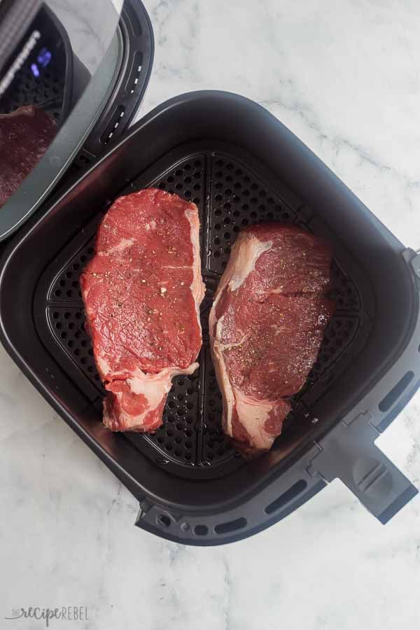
| the raw steak at pixel 143,304 width | 8.6 cm |
| the raw steak at pixel 143,304 distance from viewpoint | 63.1 cm |
| max dimension of the raw steak at pixel 143,304 | 18.3 cm |
